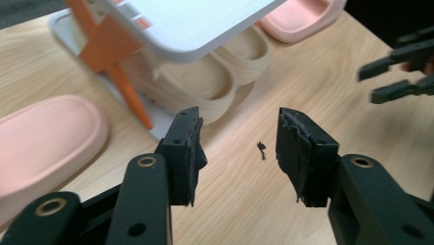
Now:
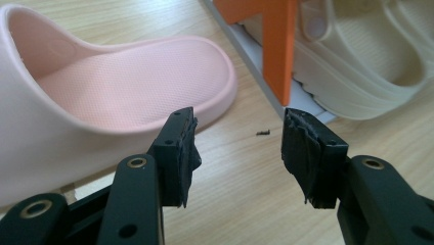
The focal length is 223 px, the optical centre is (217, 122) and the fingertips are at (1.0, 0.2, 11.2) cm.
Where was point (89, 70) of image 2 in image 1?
out of view
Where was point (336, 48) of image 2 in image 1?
[165, 83]
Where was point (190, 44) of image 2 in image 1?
[58, 104]
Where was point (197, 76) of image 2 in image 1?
[68, 128]
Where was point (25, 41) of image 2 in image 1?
out of view
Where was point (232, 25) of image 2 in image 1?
[100, 73]
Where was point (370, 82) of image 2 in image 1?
[194, 101]
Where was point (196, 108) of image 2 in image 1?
[75, 151]
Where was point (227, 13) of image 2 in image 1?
[94, 64]
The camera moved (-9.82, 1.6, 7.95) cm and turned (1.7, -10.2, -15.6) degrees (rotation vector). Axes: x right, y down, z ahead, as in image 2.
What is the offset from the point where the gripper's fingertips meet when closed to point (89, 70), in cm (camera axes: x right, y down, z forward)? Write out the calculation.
Same point in image 1: out of view, so can't triangulate
Depth ≈ 17.4 cm
Right of the camera = (x − centre x) × depth ÷ focal length = (89 − 217) × 17.4 ÷ 223 = -10.0 cm
Down from the camera = (y − centre y) × depth ÷ focal length = (70 − 122) × 17.4 ÷ 223 = -4.1 cm
Offset = (right, down, depth) − fingertips = (-10.0, -4.1, 17.4) − (1.0, 0.2, 11.2) = (-11.0, -4.3, 6.2) cm
Between the fingers? no
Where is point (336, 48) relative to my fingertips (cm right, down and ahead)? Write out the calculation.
Same point in image 1: (165, 83)
Lens distortion: small
Without the rotation = (165, 83) rotated by (-1.7, 10.2, 15.6) degrees = (216, 84)
Shift in x = 216 − 336 = -120 px
Pixels from centre = 216 − 217 = -1 px
Depth = (focal length × move right − pixels from centre × move ahead) ÷ shift = (223 × (-9.82) − (-1) × 7.95) ÷ (-120) = (-2189.86 − (-7.95)) ÷ (-120) = -2181.91 ÷ (-120) = 18.2 cm
Right of the camera = (x − centre x) × depth ÷ focal length = (336 − 217) × 18.2 ÷ 223 = 9.7 cm
Down from the camera = (y − centre y) × depth ÷ focal length = (48 − 122) × 18.2 ÷ 223 = -6.0 cm
Offset = (right, down, depth) − fingertips = (9.7, -6.0, 18.2) − (1.0, 0.2, 11.2) = (8.7, -6.2, 7.0) cm
Between the fingers? no
